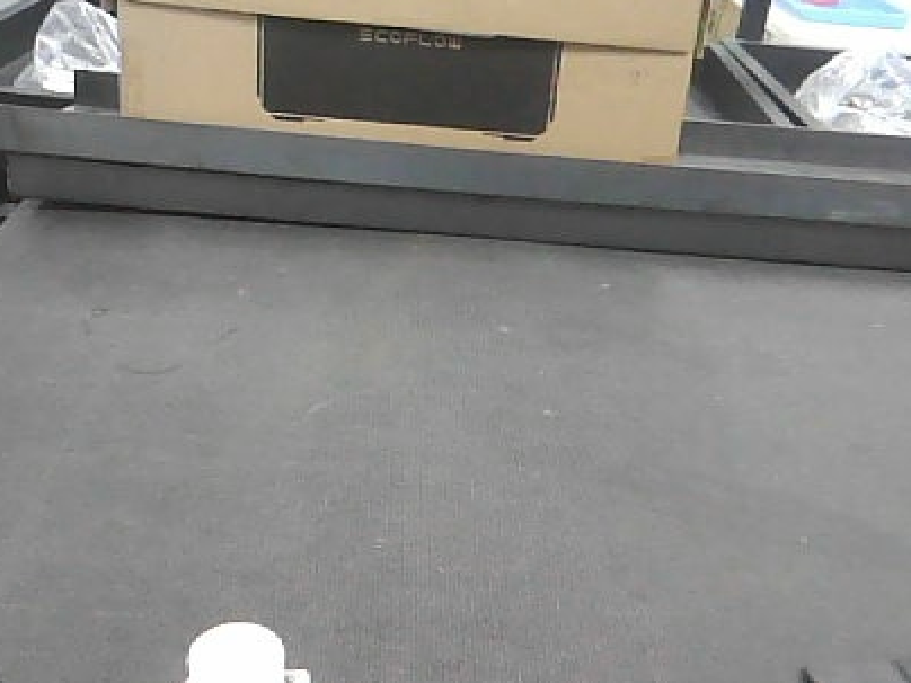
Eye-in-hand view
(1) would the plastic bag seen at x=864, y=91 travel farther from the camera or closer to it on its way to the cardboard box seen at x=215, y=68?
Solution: Closer.
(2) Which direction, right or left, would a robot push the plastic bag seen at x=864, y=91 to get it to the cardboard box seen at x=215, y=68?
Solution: Left.
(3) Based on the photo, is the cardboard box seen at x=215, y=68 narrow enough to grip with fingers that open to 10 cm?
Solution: Yes.
